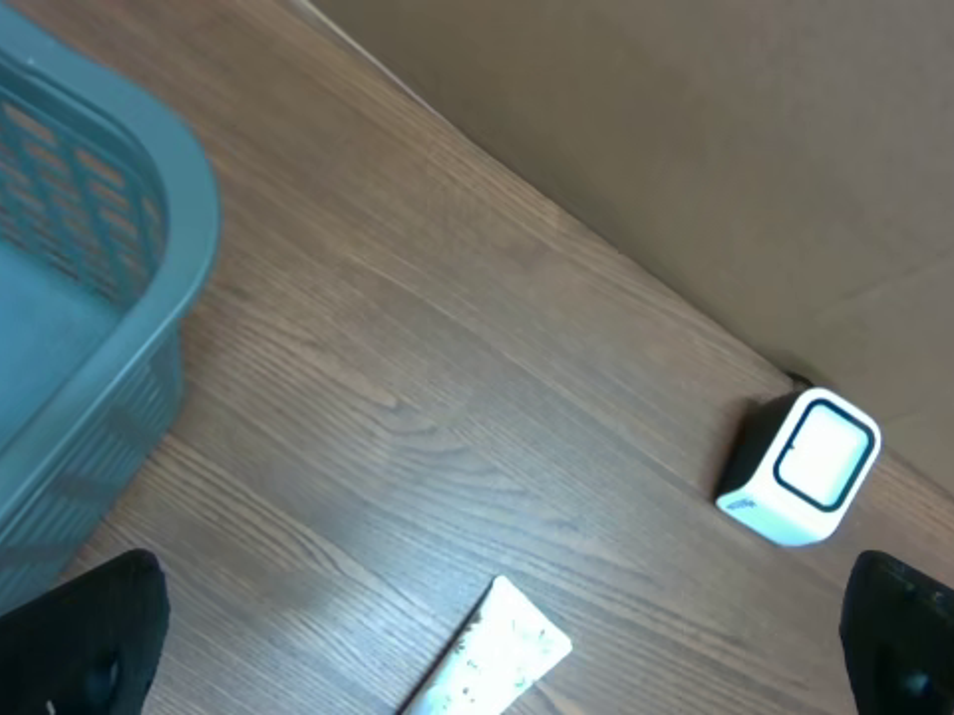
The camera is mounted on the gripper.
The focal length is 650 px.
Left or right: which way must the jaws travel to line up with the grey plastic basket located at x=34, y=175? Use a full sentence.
Relative to the gripper, the grey plastic basket located at x=34, y=175 is on the left.
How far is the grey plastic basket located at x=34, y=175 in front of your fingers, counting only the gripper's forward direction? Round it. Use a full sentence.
Moving straight along its axis, the tool tip reaches the level of the grey plastic basket located at x=34, y=175 after 27 cm.
